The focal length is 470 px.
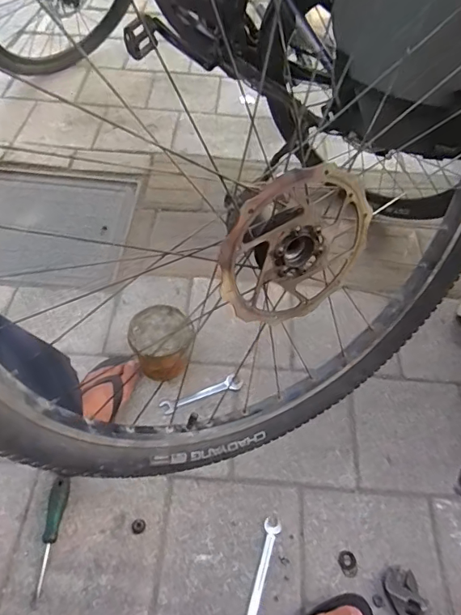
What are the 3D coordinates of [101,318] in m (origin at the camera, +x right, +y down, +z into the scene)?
(-0.301, 0.025, 1.103)

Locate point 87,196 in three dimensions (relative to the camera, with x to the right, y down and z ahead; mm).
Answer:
(-415, -323, 1373)

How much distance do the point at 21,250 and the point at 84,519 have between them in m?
0.71

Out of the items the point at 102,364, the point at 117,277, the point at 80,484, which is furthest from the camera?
the point at 117,277

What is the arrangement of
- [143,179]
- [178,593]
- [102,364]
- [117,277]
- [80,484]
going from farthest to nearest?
[143,179]
[117,277]
[102,364]
[80,484]
[178,593]

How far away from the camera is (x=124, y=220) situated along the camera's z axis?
131.2 centimetres

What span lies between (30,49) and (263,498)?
1616 mm

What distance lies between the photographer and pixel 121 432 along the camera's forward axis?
50.1cm

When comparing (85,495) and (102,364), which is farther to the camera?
(102,364)

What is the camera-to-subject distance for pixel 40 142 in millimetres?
1461

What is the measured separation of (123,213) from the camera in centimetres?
132.6

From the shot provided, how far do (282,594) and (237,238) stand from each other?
26.81 inches

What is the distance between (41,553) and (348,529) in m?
0.54

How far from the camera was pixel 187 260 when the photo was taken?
47.59 inches

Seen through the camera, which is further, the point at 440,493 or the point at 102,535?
the point at 440,493

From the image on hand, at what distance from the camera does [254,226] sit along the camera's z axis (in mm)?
402

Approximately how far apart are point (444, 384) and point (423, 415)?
11.2cm

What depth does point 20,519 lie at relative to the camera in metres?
0.84

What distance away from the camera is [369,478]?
923 mm

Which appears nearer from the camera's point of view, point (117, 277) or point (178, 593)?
point (178, 593)

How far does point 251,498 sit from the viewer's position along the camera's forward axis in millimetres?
879

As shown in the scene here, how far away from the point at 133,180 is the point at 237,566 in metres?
1.06

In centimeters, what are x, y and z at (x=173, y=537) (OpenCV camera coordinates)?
(-10.0, 40.4, 83.1)
